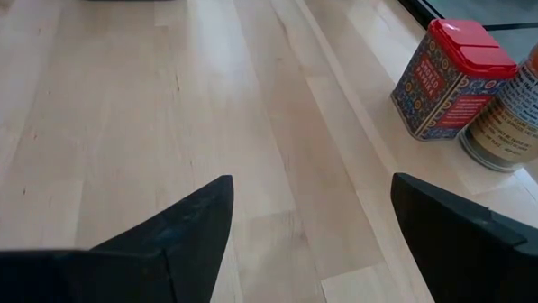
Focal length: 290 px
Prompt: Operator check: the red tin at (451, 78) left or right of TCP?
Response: Right.

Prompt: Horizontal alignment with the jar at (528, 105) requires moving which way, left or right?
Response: Right, I think.

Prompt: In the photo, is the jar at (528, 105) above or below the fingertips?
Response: In the photo, the jar at (528, 105) is above the fingertips.

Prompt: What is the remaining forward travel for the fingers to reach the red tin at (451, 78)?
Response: 0.122 meters in the pointing direction.

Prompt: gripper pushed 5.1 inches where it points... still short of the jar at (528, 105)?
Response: no

